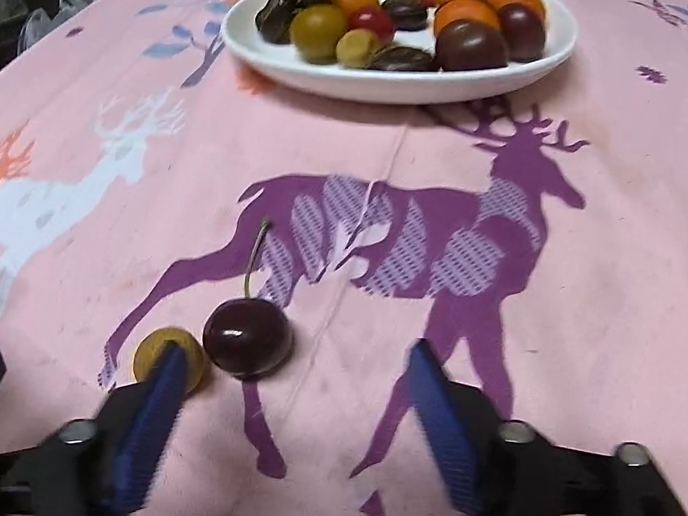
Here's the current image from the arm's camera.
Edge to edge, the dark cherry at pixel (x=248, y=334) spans 2.9 centimetres.
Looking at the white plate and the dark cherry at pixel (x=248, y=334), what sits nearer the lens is the dark cherry.
